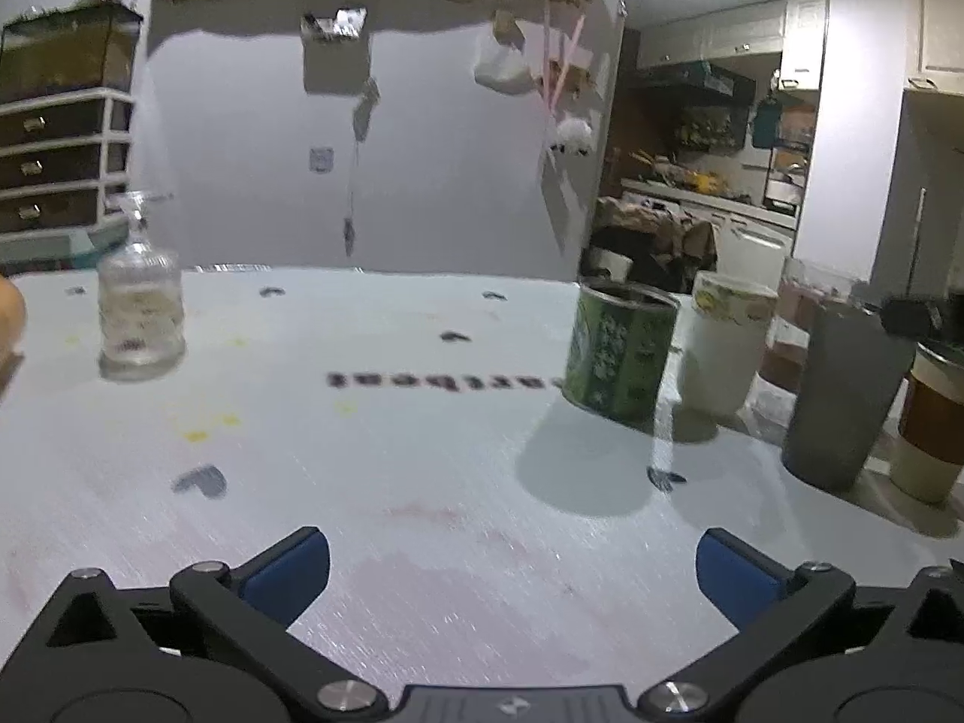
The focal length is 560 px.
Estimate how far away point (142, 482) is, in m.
0.23
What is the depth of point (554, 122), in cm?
119.0
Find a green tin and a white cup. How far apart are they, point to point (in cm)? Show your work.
Green tin: at (624, 323), depth ~ 35.6 cm
White cup: at (732, 310), depth ~ 36.6 cm
Gap across the image ~ 8.2 cm
Depth gap = 36.6 - 35.6 = 1.0 cm
Total distance = sqrt(gap across the image**2 + depth gap**2) = sqrt(8.2**2 + 1.0**2) = 8.3 cm
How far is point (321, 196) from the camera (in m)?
1.14
